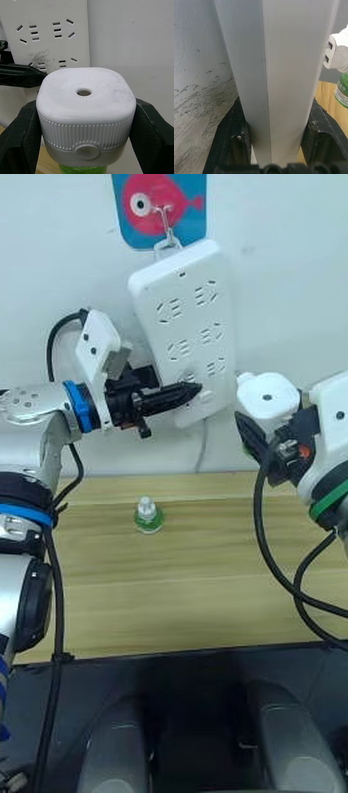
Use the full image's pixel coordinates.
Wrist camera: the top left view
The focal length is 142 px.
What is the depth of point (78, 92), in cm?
8.6
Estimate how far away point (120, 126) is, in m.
0.070
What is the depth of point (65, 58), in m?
0.179
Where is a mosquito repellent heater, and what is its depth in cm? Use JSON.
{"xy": [85, 105], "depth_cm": 7.1}
